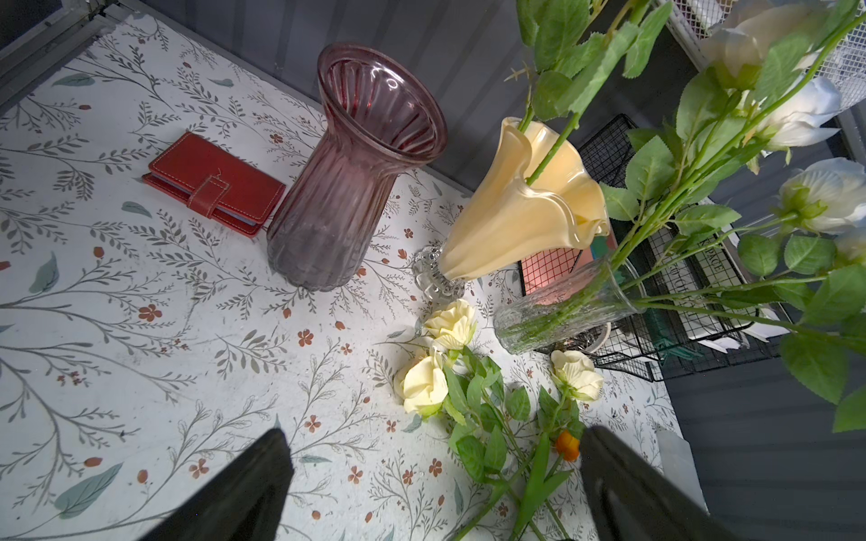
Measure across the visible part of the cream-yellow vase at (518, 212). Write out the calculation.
Real size: about 12.4 cm
Endpoints: (475, 192), (589, 246)
Size in the image = sqrt((589 - 475)^2 + (246 - 192)^2) = 126 px
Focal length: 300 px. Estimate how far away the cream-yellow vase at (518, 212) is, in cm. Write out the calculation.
Depth = focal length * real size / size in the image = 300 * 12.4 / 126 = 29.5 cm
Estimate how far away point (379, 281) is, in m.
0.398
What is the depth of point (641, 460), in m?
0.077
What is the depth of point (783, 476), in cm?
56.0
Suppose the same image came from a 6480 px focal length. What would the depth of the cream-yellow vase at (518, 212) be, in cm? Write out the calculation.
Depth = focal length * real size / size in the image = 6480 * 12.4 / 126 = 637.7 cm
